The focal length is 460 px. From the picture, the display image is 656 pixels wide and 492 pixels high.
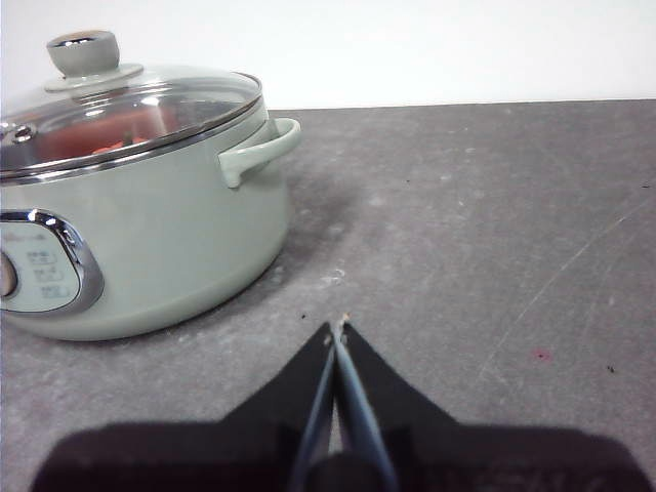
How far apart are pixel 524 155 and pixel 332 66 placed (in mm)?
383

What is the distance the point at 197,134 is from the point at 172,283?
3.80 inches

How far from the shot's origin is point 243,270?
13.19 inches

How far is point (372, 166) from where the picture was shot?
562 mm

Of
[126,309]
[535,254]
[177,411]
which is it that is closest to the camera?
[177,411]

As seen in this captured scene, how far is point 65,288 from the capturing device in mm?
274

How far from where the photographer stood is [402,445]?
0.062m

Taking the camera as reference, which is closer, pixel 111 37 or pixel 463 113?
pixel 111 37

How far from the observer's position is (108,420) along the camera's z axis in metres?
0.275

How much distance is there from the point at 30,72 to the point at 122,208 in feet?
2.990

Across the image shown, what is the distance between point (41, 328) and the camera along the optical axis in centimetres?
30.1

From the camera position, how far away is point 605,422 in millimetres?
237

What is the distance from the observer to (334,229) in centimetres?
44.0

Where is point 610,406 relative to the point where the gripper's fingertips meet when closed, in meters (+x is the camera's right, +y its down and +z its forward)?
(0.144, 0.059, 0.110)

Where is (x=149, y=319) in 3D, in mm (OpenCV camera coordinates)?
(-123, 49, 306)

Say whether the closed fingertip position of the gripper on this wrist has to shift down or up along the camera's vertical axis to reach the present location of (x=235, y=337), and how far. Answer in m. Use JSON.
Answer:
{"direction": "down", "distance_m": 0.039}

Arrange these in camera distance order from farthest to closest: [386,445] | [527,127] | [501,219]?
[527,127], [501,219], [386,445]

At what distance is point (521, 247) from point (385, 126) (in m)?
0.359

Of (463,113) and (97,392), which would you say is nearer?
(97,392)

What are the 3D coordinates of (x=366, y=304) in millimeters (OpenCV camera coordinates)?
(22, 44, 338)

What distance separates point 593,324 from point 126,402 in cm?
29.6

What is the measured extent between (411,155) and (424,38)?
0.818 ft

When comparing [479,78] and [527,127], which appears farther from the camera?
[479,78]

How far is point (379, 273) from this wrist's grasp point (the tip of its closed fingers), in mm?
239

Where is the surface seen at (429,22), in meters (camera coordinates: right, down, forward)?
(0.141, -0.334, 0.696)

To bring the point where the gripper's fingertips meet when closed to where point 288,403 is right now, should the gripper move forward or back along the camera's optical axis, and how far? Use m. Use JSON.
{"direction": "back", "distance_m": 0.049}

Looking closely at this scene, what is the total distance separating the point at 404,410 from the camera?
0.083 meters
